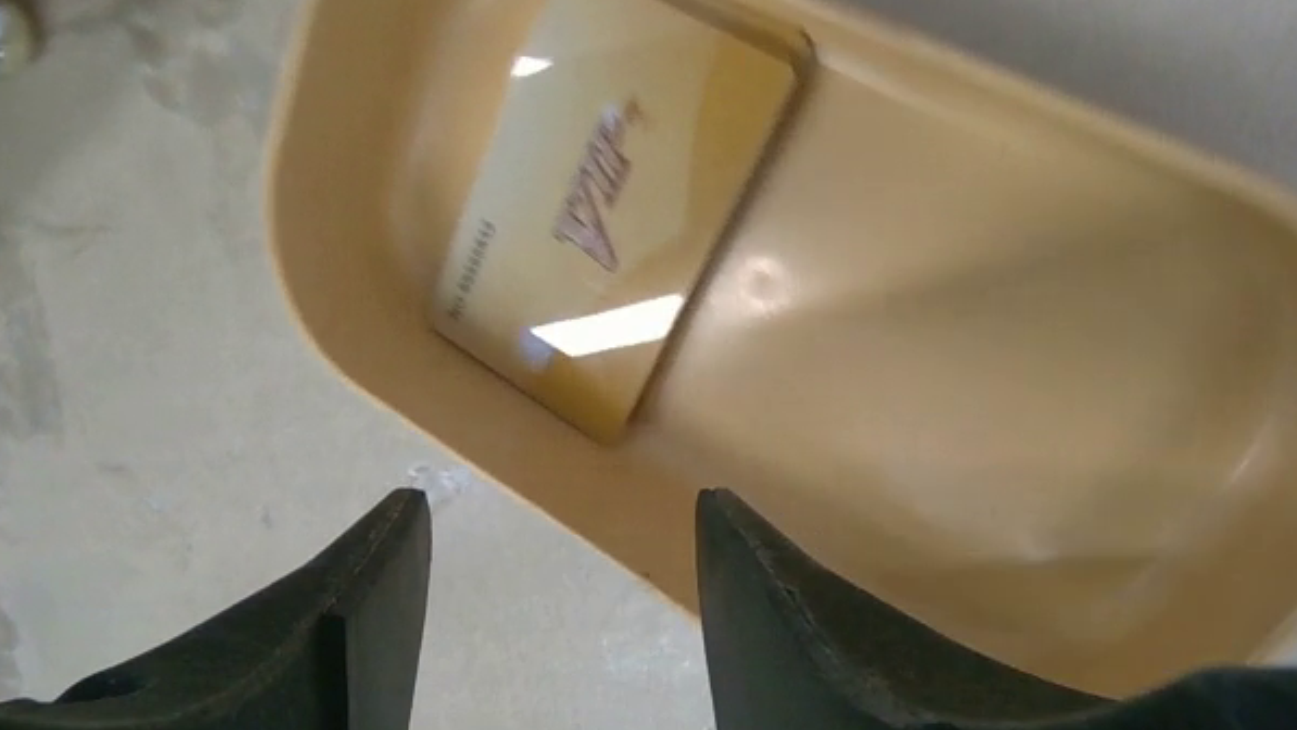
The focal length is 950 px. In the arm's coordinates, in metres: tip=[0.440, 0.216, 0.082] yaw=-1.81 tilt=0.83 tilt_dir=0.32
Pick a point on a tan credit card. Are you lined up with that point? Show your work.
Tan credit card: at (652, 81)
Spot straight below the gripper: (715, 423)
Gap right in the picture ≈ -0.010 m
Gap up in the picture ≈ 0.070 m
Picture right, in the arm's axes = (cos(yaw), sin(yaw)) = (cos(-1.81), sin(-1.81)) = (-0.237, -0.972)
Picture up, in the arm's axes = (-sin(yaw), cos(yaw)) = (0.972, -0.237)
Move = gap right × picture right + gap up × picture up = -0.010 × (-0.237, -0.972) + 0.070 × (0.972, -0.237) = (0.070, -0.007) m
Goal = tip + move = (0.440, 0.216) + (0.070, -0.007) = (0.510, 0.209) m
Distance to move = √(0.070² + (-0.007)²) = 0.070 m
Lined up (within 0.02 m)? 0.070 ≥ 0.02, so no
